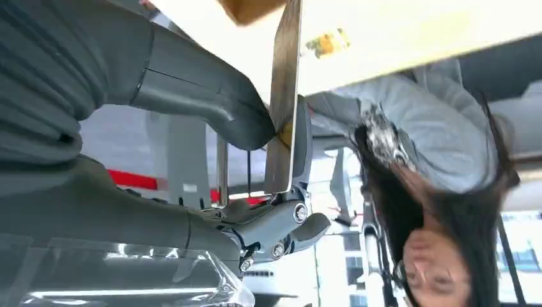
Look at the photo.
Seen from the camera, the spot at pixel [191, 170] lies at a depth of 110 centimeters.
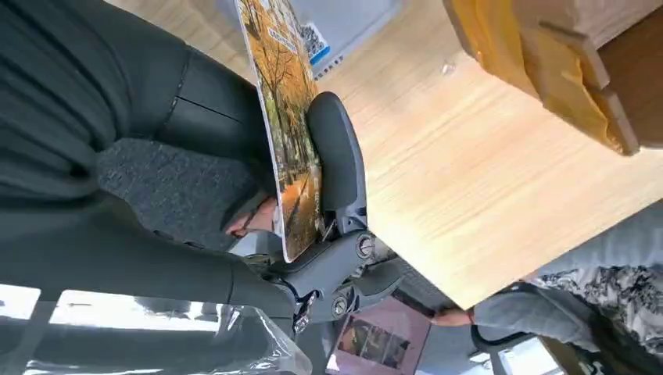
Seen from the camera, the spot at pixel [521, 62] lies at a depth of 16 centimeters.
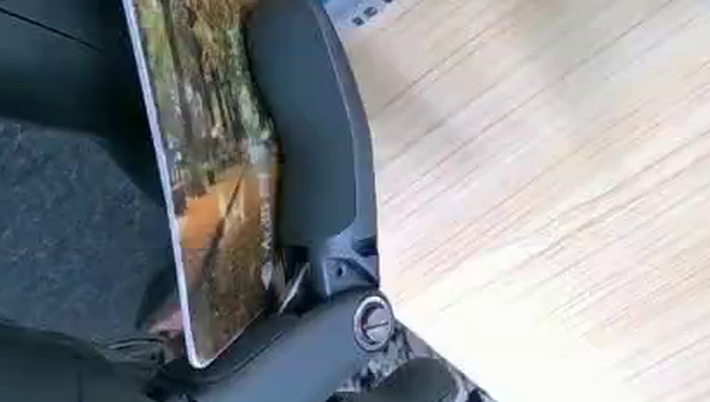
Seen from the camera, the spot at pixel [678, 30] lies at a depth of 21 centimeters.
